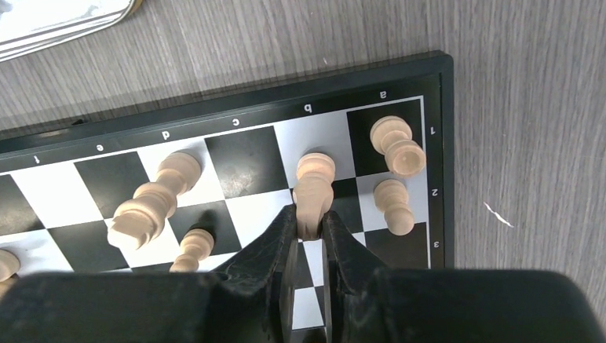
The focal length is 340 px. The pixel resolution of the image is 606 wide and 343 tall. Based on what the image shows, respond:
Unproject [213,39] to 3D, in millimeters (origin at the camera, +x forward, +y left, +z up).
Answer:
(149, 39, 57)

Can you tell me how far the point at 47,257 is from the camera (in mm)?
184

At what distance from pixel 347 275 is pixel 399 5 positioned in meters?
0.118

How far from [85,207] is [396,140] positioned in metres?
0.151

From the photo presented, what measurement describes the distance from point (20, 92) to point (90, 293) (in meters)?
0.176

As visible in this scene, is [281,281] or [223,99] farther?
[223,99]

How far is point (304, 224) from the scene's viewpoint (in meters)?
0.129

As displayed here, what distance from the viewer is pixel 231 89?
159 millimetres

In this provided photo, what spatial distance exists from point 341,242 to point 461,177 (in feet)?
0.347

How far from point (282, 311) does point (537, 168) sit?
6.25 inches

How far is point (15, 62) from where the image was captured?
156mm

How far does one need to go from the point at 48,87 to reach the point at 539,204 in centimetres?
25.5

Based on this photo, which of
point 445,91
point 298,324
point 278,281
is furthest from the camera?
point 298,324

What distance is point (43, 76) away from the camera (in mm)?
158

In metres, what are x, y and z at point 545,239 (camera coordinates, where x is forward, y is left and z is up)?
(0.190, -0.142, -0.040)

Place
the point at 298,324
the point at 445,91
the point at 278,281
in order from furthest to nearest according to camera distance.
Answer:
the point at 298,324 → the point at 445,91 → the point at 278,281

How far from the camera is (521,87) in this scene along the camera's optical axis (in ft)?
0.503

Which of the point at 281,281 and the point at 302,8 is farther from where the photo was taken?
the point at 302,8

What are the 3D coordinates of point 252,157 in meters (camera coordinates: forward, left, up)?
(0.154, 0.023, 0.006)

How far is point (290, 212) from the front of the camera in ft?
0.439

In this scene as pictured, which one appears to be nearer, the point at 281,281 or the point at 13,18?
the point at 281,281

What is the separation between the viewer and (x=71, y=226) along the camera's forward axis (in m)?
0.174

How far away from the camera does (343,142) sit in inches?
5.91
